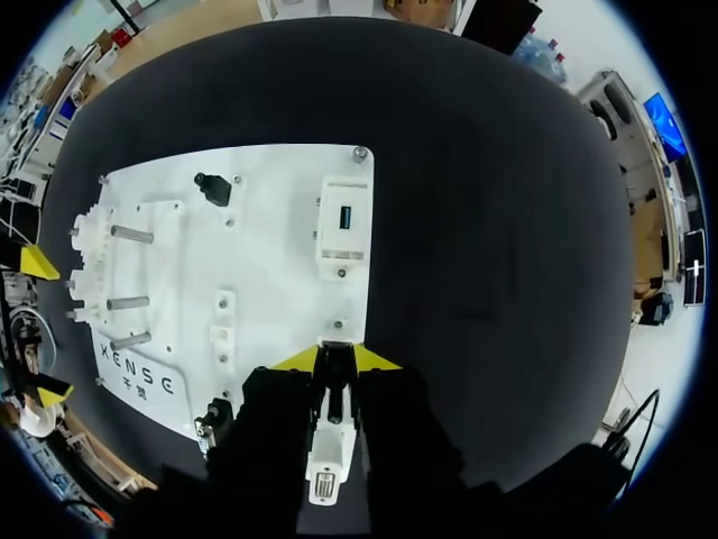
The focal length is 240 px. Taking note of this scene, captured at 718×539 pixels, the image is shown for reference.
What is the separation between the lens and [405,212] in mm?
151

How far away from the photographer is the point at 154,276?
14.0cm

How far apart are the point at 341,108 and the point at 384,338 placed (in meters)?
0.17

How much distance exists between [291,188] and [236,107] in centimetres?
10.6

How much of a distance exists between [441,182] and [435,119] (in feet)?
0.19

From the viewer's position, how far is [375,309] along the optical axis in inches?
5.79

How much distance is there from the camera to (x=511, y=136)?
0.16 m

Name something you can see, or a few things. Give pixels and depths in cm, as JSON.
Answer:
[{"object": "small dark plug", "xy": [332, 371], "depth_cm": 9.5}, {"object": "small black knob", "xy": [211, 186], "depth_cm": 11.1}, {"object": "blue port", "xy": [344, 225], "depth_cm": 12.5}, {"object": "socket block", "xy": [325, 454], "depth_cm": 9.2}]

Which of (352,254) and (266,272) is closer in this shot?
(352,254)

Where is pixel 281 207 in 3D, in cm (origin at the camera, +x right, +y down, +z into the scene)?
(-4.2, -3.6, 14.6)

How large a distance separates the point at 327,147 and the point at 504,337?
190 mm

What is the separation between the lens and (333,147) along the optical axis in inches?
5.88

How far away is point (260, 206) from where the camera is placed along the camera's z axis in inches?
5.77

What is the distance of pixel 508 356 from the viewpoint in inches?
5.68

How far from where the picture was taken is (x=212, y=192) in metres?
0.11

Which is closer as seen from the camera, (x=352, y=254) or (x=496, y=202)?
(x=352, y=254)

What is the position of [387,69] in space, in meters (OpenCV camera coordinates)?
(0.037, -0.176, 0.160)
